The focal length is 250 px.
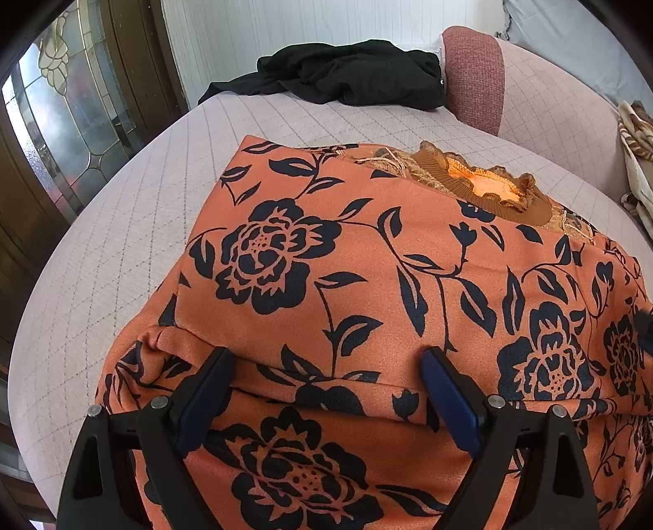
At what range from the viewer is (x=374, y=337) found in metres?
0.112

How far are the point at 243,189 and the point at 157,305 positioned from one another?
100mm

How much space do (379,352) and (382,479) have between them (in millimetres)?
60

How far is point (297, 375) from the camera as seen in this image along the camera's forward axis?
0.345 ft

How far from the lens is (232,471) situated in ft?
0.264

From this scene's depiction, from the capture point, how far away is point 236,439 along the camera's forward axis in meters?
0.088

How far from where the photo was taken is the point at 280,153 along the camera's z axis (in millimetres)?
191

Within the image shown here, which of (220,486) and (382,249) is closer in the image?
(220,486)

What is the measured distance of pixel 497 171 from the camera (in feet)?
0.700

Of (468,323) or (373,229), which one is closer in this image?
(468,323)

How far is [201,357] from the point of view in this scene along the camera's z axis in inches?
4.31

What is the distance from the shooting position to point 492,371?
0.096m

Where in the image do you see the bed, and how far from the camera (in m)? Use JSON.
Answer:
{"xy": [120, 228], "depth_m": 0.199}

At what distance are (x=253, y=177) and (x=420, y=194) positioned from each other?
4.80 inches

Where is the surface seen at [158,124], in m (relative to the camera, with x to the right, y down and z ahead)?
(-0.569, -0.492, 0.633)

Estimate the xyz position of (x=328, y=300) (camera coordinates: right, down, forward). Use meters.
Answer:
(0.001, 0.017, 0.124)

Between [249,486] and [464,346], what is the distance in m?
0.121

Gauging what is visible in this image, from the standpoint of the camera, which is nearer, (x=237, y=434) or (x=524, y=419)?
(x=524, y=419)
